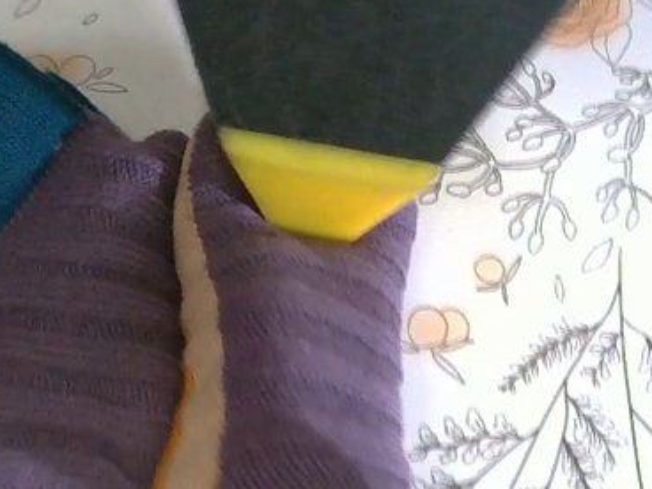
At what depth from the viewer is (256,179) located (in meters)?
0.113

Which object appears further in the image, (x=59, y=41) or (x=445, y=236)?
(x=59, y=41)

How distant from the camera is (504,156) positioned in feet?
0.559

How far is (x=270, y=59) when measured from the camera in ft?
0.313

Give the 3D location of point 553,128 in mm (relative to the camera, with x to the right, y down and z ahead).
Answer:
(57, -29, 175)

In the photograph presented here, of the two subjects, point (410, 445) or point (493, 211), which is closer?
point (410, 445)

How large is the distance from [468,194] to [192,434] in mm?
89

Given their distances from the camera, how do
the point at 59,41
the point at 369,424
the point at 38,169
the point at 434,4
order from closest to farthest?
the point at 434,4
the point at 369,424
the point at 38,169
the point at 59,41

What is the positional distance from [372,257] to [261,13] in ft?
0.181

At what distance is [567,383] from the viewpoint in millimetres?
144

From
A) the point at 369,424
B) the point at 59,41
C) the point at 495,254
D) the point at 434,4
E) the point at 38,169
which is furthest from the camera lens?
the point at 59,41

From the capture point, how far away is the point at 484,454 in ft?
0.448

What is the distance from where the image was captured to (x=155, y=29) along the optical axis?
7.28 inches

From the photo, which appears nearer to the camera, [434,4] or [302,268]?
[434,4]

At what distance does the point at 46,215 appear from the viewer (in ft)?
0.423

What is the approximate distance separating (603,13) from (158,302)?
0.147 m

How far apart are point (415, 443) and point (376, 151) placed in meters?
0.063

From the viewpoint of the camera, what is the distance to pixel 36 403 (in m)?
0.120

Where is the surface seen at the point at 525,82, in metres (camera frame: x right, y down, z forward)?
(0.051, -0.042, 0.181)

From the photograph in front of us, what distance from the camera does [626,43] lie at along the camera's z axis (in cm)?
18.9

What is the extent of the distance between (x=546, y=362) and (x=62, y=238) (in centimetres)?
10.1

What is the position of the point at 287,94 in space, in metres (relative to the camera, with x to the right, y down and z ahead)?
(-0.005, -0.021, 0.100)
